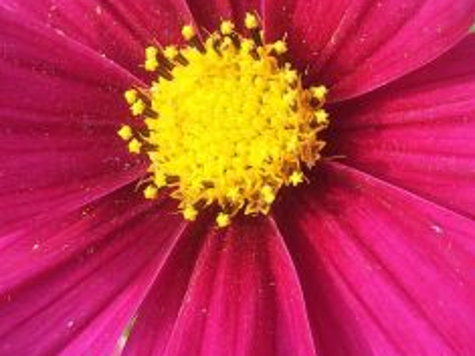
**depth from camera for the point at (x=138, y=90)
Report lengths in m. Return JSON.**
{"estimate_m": 0.162}

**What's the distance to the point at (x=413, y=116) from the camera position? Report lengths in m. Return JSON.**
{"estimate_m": 0.150}

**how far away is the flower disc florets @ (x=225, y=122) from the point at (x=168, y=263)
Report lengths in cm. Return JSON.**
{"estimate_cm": 1.3}

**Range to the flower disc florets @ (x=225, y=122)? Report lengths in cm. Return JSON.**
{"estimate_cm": 15.4}

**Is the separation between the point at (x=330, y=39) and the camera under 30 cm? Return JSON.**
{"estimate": true}

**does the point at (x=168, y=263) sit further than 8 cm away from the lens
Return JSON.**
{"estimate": true}

